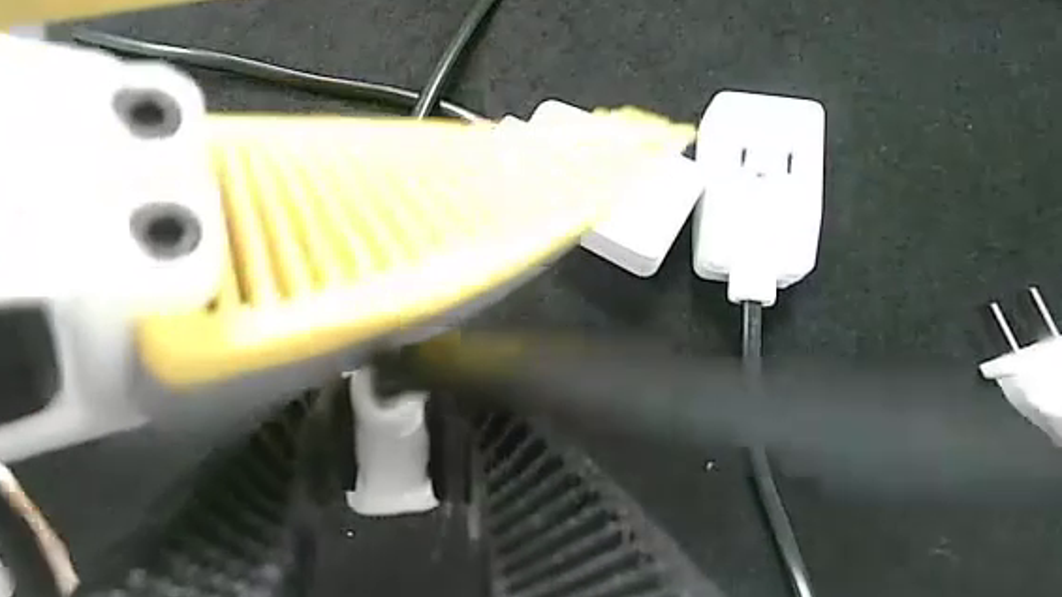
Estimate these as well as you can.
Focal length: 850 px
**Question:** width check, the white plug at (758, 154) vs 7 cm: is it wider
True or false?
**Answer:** False.

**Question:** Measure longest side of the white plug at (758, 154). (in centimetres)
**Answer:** 5.8

